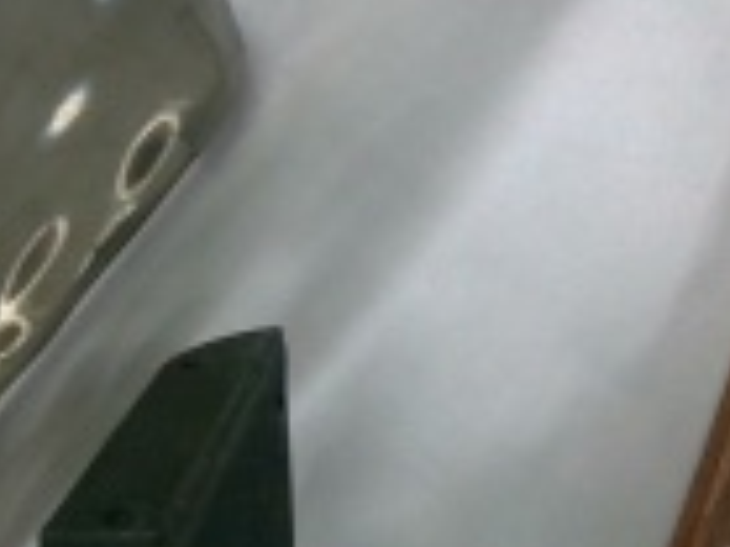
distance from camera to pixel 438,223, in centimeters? approximately 12.4 centimeters
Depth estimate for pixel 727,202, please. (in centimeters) approximately 12.2 centimeters
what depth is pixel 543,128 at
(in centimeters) approximately 12.6 centimeters
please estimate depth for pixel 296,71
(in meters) approximately 0.129 meters
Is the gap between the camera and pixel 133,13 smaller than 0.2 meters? yes
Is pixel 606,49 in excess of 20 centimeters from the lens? no
